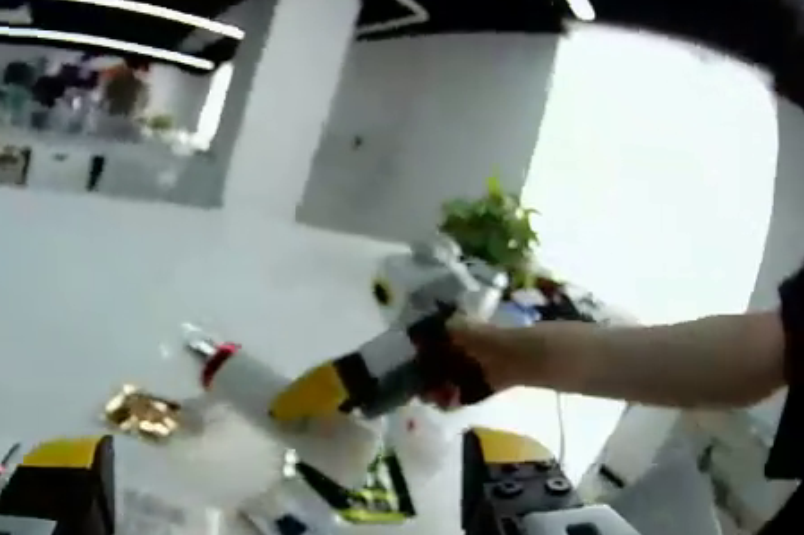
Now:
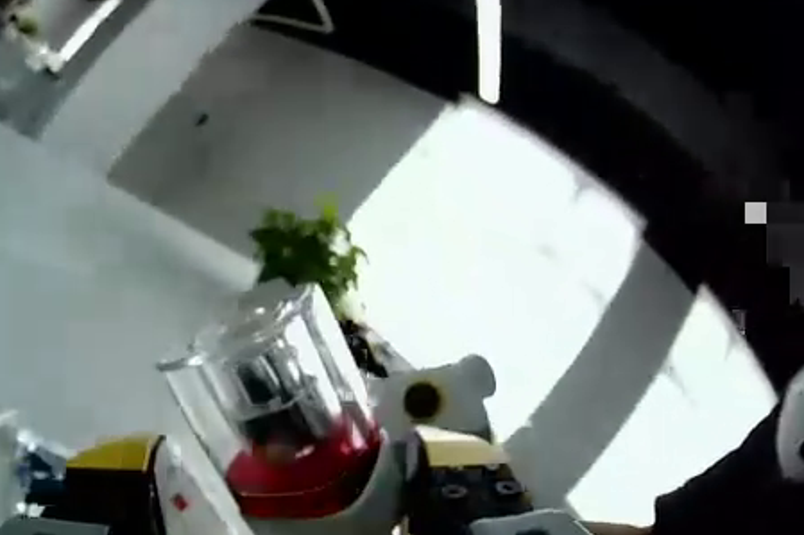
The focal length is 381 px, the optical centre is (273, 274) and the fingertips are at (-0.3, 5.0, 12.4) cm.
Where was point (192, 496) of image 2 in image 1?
[416, 418]
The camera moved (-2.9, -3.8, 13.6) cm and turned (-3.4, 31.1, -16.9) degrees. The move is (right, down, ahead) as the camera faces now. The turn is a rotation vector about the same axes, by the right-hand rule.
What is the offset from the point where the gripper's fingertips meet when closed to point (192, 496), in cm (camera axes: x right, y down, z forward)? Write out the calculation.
Same point in image 1: (416, 418)
Lens distortion: too large to triangulate
Depth: about 26.6 cm
Right of the camera: about -6.6 cm
Down from the camera: about 18.0 cm
Offset = (right, down, depth) - fingertips = (-6.6, 18.0, 26.6) - (-0.3, 5.0, 12.4) = (-6.3, 13.0, 14.2) cm
Would closing now pinch that exact spot? no
